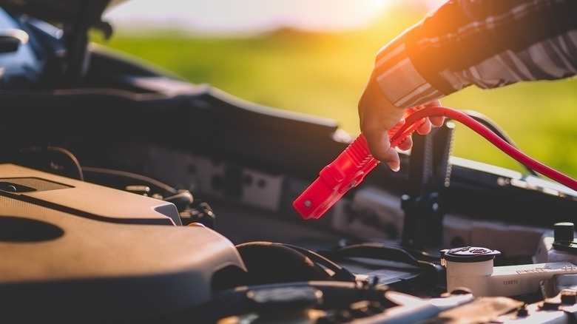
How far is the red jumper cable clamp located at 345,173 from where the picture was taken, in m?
The depth is 1.44m.
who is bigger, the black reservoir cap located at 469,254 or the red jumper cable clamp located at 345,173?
In real life, the red jumper cable clamp.
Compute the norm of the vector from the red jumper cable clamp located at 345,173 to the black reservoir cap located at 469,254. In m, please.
Around 0.18m.
